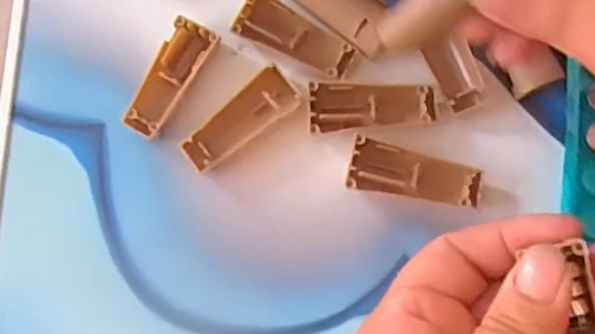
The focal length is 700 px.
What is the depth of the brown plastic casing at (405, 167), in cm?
26.1
